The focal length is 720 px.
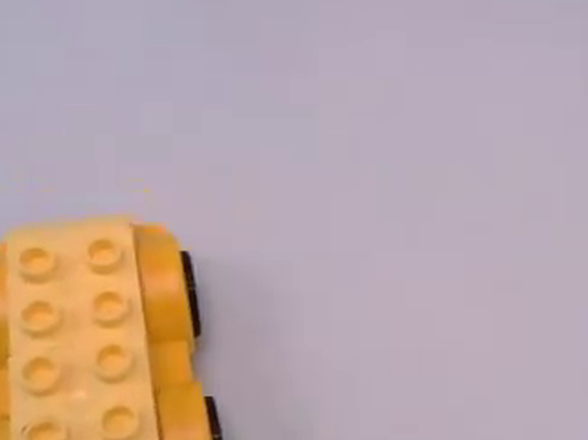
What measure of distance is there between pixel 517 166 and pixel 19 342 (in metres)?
0.190

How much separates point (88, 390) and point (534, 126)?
0.207 m

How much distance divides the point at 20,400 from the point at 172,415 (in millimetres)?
34

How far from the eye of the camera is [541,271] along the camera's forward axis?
0.823ft

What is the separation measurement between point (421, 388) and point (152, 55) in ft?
0.554

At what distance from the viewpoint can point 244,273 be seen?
24.3 centimetres

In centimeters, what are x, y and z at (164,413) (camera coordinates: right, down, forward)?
(-3.1, 4.8, 17.8)

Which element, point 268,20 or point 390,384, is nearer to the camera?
point 390,384

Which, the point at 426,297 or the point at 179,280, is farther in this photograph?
the point at 426,297

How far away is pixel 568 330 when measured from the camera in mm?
237

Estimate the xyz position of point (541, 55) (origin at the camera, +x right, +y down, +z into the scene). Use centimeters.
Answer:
(11.3, -7.5, 32.0)

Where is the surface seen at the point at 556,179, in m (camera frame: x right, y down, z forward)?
(0.105, -0.017, 0.277)

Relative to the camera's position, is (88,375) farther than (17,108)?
No

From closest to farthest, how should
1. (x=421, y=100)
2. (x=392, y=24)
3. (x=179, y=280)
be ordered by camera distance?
1. (x=179, y=280)
2. (x=421, y=100)
3. (x=392, y=24)

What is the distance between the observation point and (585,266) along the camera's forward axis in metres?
0.254

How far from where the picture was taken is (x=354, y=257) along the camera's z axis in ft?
0.818

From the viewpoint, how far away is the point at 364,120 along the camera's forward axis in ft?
0.942

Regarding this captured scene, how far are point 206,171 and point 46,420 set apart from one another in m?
0.120

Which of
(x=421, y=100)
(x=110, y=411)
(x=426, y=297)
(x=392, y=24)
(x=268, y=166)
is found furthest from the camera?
(x=392, y=24)

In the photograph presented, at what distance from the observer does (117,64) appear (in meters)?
0.294

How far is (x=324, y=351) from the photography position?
0.749ft

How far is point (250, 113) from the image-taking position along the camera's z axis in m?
0.284

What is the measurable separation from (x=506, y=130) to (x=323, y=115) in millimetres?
76
